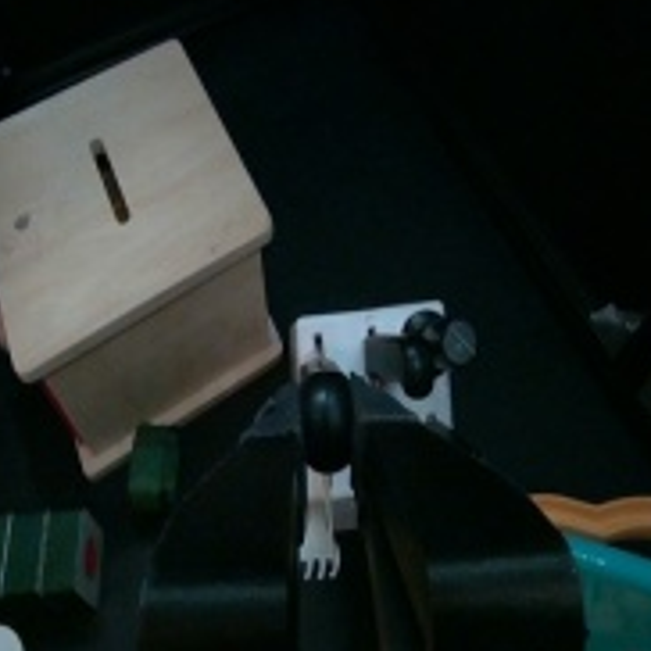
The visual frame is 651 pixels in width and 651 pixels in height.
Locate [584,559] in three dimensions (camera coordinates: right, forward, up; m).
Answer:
(0.102, 0.223, -0.069)

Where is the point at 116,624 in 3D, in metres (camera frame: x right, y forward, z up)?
(-0.125, 0.326, -0.134)

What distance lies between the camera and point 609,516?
23.4 cm

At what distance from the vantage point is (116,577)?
0.34 meters

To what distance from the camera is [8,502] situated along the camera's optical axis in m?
0.36

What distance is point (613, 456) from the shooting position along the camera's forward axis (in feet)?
1.21

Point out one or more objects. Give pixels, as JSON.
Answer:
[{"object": "black handle", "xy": [316, 416]}]

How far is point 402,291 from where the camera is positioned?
0.42 metres

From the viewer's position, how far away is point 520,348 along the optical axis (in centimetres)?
40.2

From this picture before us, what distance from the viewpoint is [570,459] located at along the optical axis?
0.37 metres

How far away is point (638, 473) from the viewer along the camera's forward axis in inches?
14.33
